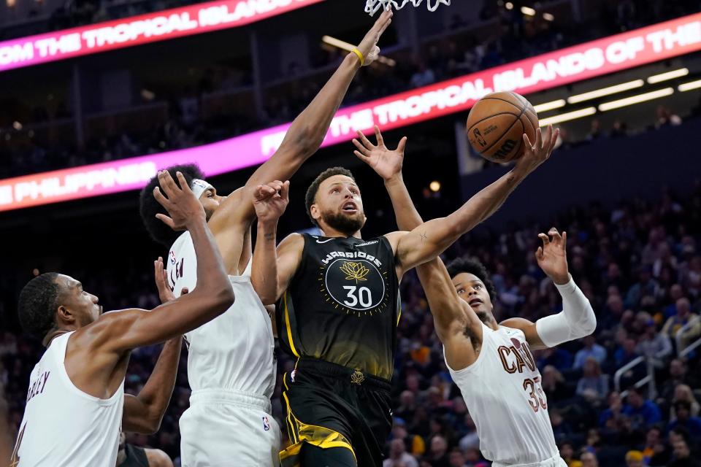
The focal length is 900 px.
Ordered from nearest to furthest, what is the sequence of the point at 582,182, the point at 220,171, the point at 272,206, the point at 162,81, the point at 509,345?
the point at 272,206, the point at 509,345, the point at 582,182, the point at 220,171, the point at 162,81

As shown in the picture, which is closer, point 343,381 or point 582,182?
point 343,381

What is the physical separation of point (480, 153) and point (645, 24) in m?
12.3

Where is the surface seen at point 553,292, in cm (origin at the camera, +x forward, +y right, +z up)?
(1329, 300, -88)

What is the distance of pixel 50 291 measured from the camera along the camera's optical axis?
385 centimetres

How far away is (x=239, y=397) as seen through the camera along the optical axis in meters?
4.04

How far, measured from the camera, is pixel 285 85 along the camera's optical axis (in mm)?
22828

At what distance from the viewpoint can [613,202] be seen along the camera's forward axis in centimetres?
1656

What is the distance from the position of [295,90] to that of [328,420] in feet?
62.5

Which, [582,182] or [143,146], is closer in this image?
[582,182]

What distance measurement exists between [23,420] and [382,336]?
1.65m

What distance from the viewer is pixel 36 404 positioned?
3596 mm

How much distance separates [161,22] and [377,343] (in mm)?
20462

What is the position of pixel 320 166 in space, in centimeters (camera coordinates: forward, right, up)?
(2108, -69, 157)

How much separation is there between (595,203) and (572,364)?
472 cm

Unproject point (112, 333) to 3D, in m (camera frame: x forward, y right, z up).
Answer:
(3.50, -0.93, -0.39)

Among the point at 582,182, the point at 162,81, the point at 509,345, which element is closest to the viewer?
the point at 509,345

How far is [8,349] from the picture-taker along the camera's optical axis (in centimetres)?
1978

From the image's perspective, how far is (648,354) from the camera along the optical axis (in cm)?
1079

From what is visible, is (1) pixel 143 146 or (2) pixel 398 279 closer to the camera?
(2) pixel 398 279

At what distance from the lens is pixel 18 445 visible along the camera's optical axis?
3.74 metres

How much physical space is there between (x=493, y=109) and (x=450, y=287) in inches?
42.1

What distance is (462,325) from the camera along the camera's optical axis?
17.1ft
